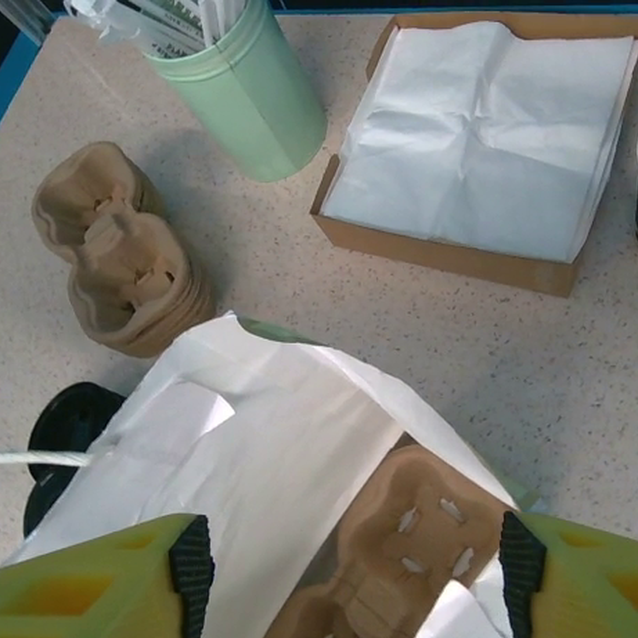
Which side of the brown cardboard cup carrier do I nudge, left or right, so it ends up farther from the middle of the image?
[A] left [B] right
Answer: [A]
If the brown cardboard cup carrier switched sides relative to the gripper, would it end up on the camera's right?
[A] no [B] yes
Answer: [A]
